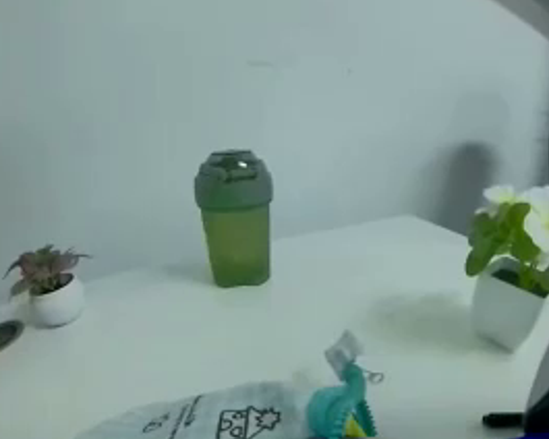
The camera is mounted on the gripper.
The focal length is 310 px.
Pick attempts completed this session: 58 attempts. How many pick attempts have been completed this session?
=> 58 attempts
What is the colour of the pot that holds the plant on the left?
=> The pot is white.
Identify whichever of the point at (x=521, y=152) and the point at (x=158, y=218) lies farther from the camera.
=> point at (x=521, y=152)
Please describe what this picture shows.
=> A white table against a pale wall holds a green bottle, two potted plants, a printed plastic bag and a teal object, with other items partly visible at the edges.
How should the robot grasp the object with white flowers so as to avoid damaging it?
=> Gently, by the pot.
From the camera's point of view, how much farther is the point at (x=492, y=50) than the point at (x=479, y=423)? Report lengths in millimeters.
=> 552
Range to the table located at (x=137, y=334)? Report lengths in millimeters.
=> 305
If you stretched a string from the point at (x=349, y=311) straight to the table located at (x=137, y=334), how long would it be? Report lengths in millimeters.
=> 226
